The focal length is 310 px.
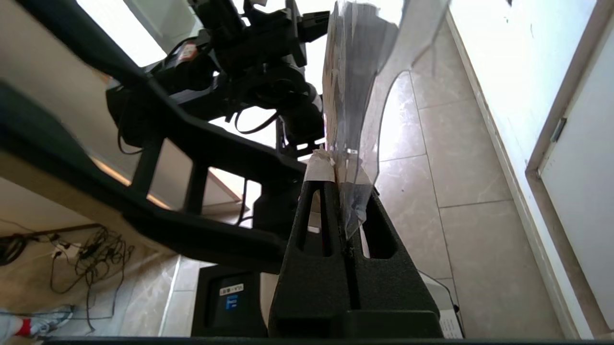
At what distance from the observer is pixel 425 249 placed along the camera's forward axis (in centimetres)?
132.2

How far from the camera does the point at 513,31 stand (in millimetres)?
1056

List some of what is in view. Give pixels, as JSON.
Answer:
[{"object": "card", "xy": [355, 86]}]

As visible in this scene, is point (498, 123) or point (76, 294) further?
point (76, 294)

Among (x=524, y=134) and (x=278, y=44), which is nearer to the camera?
(x=278, y=44)

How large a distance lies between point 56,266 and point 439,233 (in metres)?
2.38

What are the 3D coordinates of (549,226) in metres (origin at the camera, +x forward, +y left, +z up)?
(1.047, -0.802, -0.169)

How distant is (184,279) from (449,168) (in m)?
1.43

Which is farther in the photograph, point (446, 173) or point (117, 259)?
point (117, 259)

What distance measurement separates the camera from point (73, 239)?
7.094ft

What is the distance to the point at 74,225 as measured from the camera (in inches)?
84.34

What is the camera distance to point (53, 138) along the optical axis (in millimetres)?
139

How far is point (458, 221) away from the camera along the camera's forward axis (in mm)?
1333

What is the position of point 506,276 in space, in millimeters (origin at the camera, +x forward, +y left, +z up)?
(1165, -735, -374)

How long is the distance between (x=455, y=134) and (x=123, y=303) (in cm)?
195.4

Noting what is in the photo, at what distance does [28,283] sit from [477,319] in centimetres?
267.9

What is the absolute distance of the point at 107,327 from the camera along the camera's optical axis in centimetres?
164.8

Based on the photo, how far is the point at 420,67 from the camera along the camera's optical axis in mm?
1890
